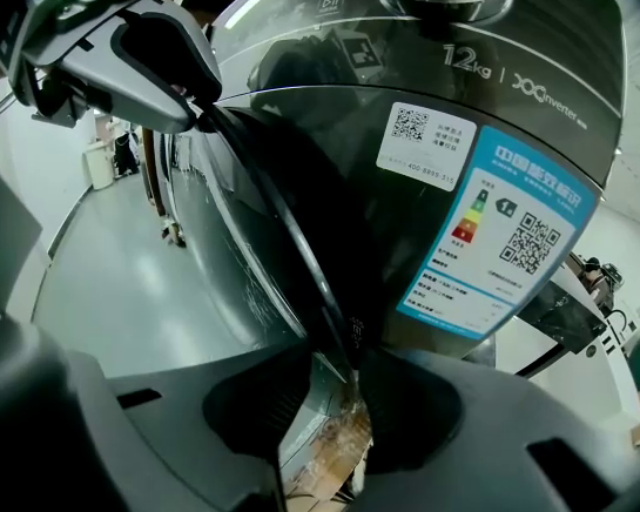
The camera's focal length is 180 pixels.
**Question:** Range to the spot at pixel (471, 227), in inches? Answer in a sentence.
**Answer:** From where the picture was taken, the spot at pixel (471, 227) is about 2.6 inches away.

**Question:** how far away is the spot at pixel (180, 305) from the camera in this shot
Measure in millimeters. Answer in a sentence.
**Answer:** In this image, the depth of the spot at pixel (180, 305) is roughly 798 millimeters.

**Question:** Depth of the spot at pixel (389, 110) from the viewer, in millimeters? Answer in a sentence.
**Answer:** The spot at pixel (389, 110) lies at roughly 66 millimeters from the camera.

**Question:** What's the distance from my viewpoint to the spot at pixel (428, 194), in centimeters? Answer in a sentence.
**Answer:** From the viewpoint of this photo, the spot at pixel (428, 194) is 7.2 centimeters away.

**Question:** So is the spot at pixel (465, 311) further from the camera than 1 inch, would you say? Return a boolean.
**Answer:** true

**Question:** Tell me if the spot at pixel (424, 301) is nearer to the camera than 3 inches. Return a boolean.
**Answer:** false

